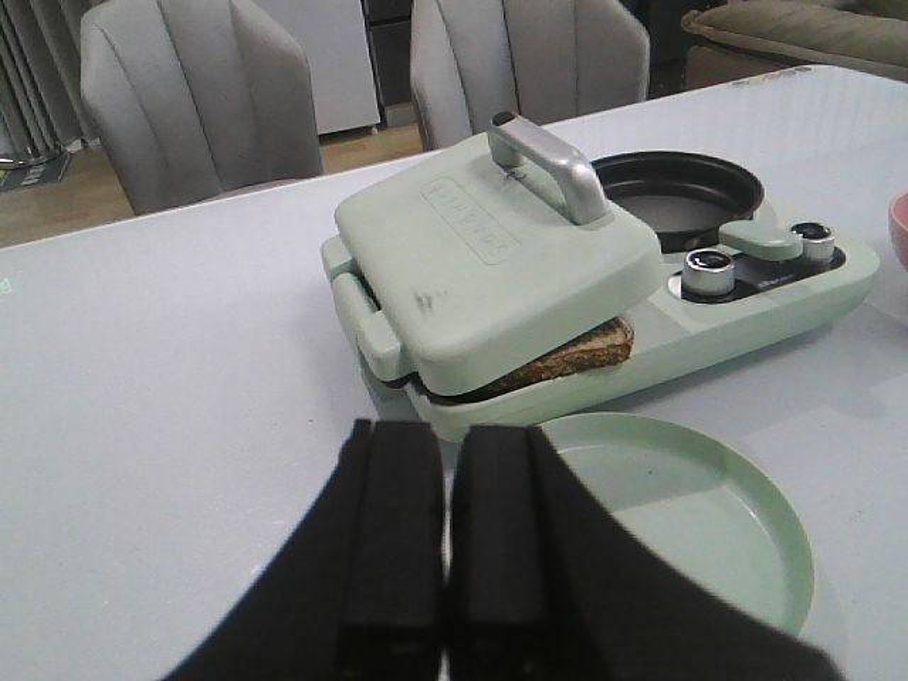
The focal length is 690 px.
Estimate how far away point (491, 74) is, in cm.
140.6
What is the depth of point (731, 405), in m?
0.465
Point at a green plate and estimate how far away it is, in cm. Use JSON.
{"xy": [710, 527], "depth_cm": 37.9}
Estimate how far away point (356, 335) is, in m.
0.453
